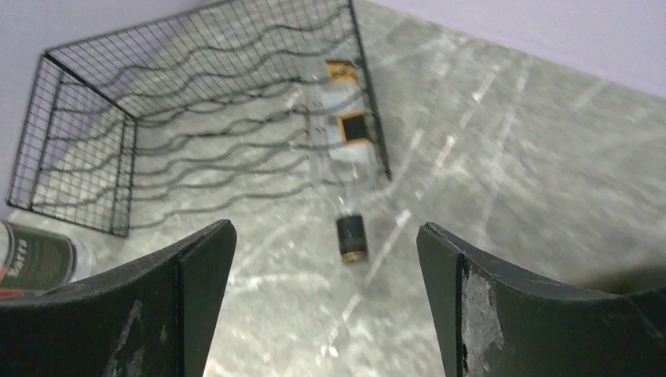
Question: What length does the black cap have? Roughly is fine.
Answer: Around 0.05 metres

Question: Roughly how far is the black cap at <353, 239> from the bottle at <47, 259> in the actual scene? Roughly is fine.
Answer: Around 0.35 metres

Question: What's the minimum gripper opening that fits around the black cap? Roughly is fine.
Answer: Around 0.03 metres

